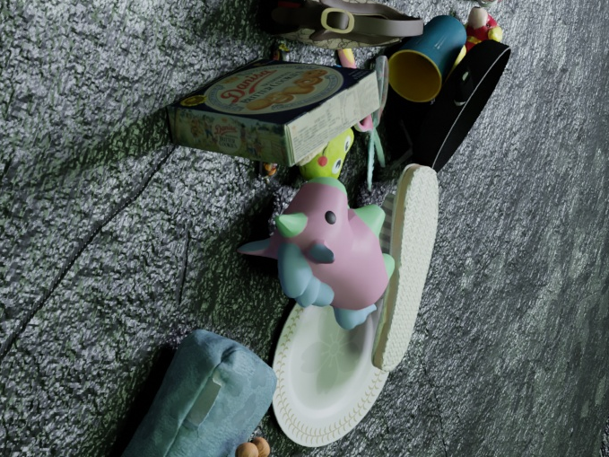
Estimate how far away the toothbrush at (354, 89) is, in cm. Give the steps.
Edge pixels: (354, 69), (354, 123)
Actual span across the line of sight: about 6.6 cm
Span in the image = 123 - 69 = 54 px
Focal length: about 820 px
Depth = focal length * actual span / span in the image = 820 * 6.6 / 54 = 100.2 cm
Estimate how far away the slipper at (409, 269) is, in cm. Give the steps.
Edge pixels: (419, 164), (391, 371)
Actual span across the line of sight: about 27.0 cm
Span in the image = sqrt((419 - 391)^2 + (371 - 164)^2) = 209 px
Depth = focal length * actual span / span in the image = 820 * 27.0 / 209 = 105.9 cm
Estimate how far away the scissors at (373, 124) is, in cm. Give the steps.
Edge pixels: (374, 58), (370, 190)
Actual span across the line of sight: about 16.4 cm
Span in the image = sqrt((374 - 370)^2 + (190 - 58)^2) = 132 px
Depth = focal length * actual span / span in the image = 820 * 16.4 / 132 = 101.9 cm
